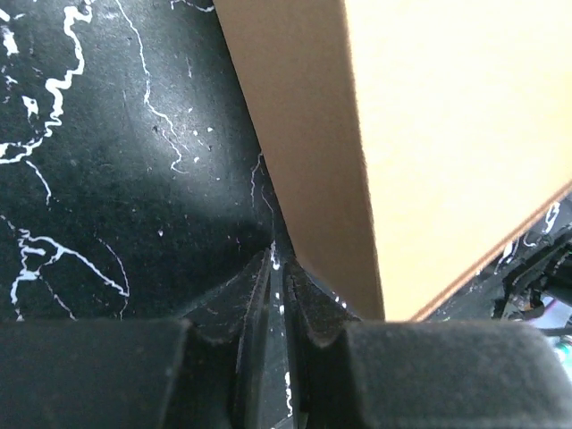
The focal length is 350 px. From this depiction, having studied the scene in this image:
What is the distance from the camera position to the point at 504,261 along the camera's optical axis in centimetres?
33.0

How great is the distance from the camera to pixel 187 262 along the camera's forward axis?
137 mm

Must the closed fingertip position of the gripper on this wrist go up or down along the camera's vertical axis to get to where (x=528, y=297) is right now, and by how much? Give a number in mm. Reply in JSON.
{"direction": "down", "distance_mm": 68}

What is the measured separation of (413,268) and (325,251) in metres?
0.032

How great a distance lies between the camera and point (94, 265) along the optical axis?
117mm

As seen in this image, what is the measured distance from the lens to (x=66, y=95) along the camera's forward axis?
0.094 meters

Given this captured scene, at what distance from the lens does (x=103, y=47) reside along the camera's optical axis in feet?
0.308

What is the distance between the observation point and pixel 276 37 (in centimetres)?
8.7

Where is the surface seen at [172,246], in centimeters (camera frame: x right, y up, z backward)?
(-4.0, -1.1, -13.0)

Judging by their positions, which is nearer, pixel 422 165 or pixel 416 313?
pixel 422 165

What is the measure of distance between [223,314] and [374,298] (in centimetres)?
5.2

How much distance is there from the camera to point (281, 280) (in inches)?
6.70

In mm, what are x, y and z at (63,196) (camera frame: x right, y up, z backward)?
(-64, 6, -103)

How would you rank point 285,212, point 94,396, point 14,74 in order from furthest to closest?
point 285,212
point 14,74
point 94,396

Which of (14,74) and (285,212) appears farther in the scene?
(285,212)

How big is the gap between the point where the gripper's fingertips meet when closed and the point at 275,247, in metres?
0.011

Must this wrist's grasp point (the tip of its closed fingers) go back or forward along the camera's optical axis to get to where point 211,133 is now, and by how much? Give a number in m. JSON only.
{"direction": "back", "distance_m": 0.029}

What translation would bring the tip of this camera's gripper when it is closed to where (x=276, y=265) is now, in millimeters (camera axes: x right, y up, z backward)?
(0, -4, -15)

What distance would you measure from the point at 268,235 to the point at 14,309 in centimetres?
9.3

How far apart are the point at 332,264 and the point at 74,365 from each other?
4.19 inches

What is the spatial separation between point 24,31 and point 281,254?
0.388ft

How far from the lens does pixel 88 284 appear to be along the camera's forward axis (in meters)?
0.119

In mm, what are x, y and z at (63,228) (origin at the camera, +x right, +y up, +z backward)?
(-67, -4, -107)

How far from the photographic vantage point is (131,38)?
0.096 meters

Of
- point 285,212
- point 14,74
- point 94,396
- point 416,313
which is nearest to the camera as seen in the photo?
point 94,396

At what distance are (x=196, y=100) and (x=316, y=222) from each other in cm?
5.7

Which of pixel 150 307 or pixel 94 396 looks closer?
pixel 94 396
